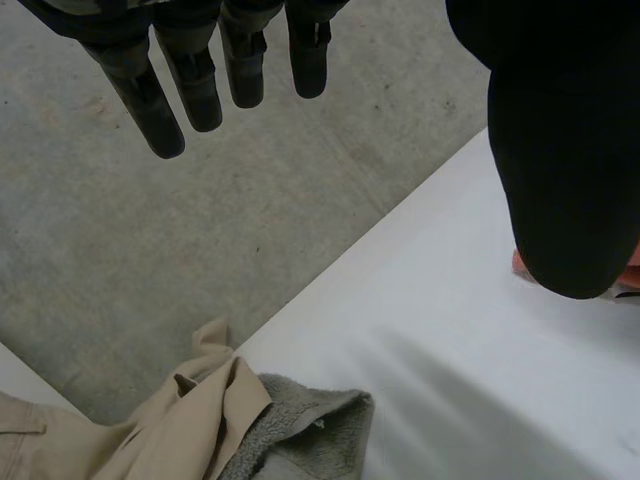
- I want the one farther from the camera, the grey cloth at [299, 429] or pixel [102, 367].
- Pixel [102, 367]
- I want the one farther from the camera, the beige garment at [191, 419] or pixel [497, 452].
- The beige garment at [191, 419]
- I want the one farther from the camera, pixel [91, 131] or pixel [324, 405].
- Pixel [91, 131]
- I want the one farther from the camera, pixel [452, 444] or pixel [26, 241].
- Pixel [26, 241]
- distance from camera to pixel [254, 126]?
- 620 mm
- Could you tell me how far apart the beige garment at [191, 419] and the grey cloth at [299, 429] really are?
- 82 mm
